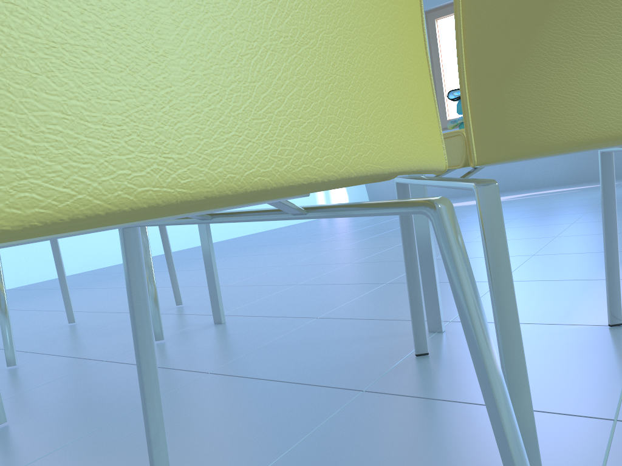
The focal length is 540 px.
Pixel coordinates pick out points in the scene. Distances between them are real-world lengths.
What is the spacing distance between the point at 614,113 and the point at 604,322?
0.62 meters

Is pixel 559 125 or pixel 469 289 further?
pixel 559 125

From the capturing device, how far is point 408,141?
0.29 meters

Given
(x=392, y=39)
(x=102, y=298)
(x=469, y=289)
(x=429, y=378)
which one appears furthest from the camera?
(x=102, y=298)

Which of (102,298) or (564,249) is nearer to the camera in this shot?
(564,249)

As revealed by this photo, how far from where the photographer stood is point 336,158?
8.9 inches

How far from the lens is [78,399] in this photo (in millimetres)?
1021

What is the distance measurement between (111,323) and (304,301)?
24.7 inches

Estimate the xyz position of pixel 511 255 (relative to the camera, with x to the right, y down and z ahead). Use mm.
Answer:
(691, 78, 1853)

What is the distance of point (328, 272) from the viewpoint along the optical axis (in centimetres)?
207

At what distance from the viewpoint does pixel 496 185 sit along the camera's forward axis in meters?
0.55

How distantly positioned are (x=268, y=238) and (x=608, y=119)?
3583 mm

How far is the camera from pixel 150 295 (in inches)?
53.6

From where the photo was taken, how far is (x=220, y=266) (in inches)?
108

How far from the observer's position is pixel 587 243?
1.88 meters

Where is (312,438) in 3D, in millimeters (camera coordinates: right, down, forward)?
(2, 276, 722)

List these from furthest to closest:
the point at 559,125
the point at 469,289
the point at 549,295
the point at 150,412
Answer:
the point at 549,295, the point at 150,412, the point at 559,125, the point at 469,289

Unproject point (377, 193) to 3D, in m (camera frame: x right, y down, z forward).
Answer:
(0.77, -0.46, 6.23)

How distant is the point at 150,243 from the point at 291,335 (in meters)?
2.91

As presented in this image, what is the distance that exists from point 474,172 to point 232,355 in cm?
71

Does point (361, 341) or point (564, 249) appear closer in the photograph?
point (361, 341)

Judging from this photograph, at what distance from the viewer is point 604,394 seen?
0.73 m

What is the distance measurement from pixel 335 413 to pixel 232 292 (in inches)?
46.6
